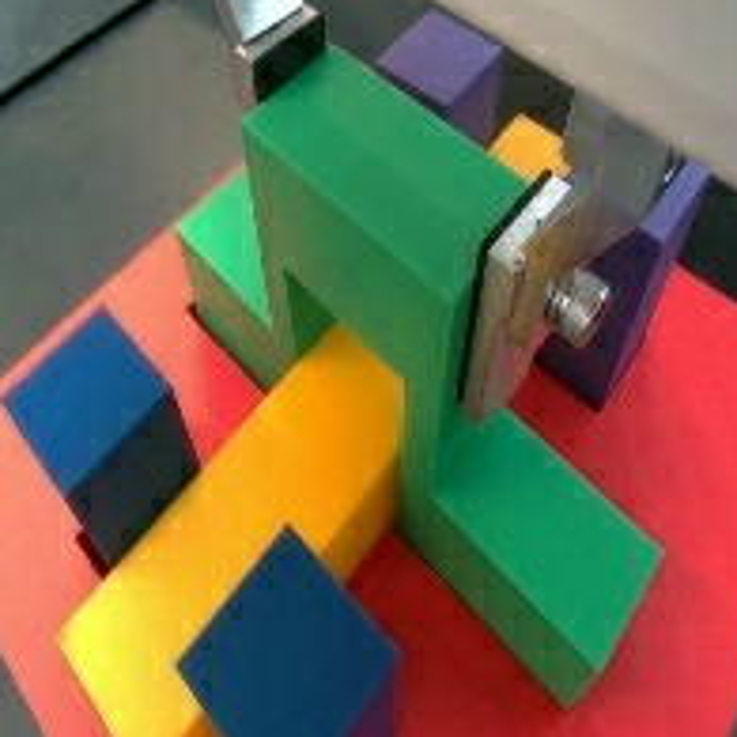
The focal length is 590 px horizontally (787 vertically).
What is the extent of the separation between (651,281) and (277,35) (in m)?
0.11

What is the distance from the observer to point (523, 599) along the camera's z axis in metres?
0.14

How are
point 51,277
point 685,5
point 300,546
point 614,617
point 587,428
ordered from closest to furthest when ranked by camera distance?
point 685,5 < point 300,546 < point 614,617 < point 587,428 < point 51,277

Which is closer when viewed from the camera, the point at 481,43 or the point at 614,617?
the point at 614,617

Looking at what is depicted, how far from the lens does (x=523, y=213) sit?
0.11 m

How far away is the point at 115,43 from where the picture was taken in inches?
15.98

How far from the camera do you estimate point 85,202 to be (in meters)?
0.33

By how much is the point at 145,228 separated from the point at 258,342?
0.16m

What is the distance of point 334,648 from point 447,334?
0.05m

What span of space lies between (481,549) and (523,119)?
13.0cm

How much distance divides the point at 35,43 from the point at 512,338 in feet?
1.31

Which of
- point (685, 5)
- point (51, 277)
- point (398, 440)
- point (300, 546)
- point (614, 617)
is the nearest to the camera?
point (685, 5)

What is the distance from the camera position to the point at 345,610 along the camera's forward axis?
0.365ft

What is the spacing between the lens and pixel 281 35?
5.46 inches

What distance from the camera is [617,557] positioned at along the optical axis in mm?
147

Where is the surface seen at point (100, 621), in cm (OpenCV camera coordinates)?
(-6.5, 4.6, 13.8)

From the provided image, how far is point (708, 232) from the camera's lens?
0.28 metres

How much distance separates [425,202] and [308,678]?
7.4 centimetres

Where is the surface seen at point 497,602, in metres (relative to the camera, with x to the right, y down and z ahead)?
(0.034, 0.046, 0.153)

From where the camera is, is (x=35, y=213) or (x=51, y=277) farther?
(x=35, y=213)

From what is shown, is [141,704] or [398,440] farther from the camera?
[398,440]

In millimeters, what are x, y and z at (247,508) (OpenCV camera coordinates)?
(-31, 27, 151)

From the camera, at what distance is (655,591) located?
16.6 centimetres
